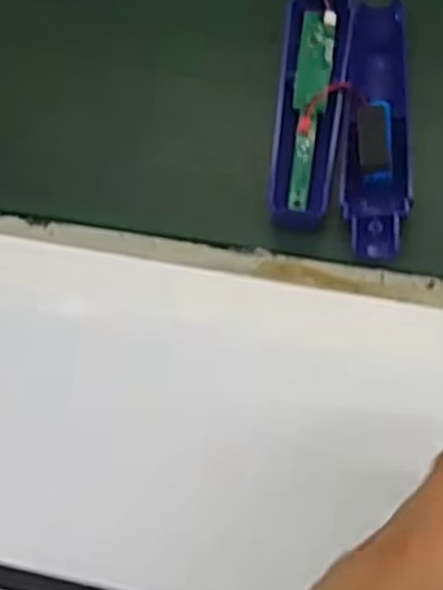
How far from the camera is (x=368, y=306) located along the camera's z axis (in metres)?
0.434

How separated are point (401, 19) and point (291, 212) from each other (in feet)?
0.457

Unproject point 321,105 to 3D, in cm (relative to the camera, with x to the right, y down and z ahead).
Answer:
(5.8, -11.1, 47.6)

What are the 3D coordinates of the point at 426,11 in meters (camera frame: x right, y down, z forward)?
(0.132, -0.184, 0.516)

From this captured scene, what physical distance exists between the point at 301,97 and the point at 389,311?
0.139 meters

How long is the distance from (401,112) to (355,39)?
0.057m

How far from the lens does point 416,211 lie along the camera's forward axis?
53.0cm

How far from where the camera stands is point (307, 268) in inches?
17.42

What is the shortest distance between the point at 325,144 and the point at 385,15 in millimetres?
92

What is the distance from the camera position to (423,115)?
52.5 centimetres

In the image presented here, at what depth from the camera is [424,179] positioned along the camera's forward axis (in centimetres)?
52.8

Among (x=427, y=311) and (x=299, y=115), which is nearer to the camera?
(x=427, y=311)

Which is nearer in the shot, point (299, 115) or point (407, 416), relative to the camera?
point (407, 416)

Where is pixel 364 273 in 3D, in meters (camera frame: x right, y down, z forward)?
(0.077, -0.011, 0.441)

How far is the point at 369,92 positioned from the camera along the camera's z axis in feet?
1.552

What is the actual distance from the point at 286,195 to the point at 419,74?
0.141 m

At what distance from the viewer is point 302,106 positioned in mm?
477

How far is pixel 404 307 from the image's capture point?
0.431 m

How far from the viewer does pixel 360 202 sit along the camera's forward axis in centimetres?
44.9
